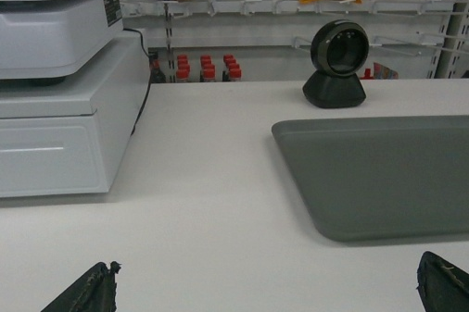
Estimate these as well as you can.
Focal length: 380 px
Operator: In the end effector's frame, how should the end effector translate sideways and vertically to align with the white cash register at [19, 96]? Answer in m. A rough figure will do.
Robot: Shift 0.19 meters left and 0.03 meters down.
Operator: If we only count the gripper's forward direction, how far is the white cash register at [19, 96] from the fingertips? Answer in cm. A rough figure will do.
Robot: Still 25 centimeters.
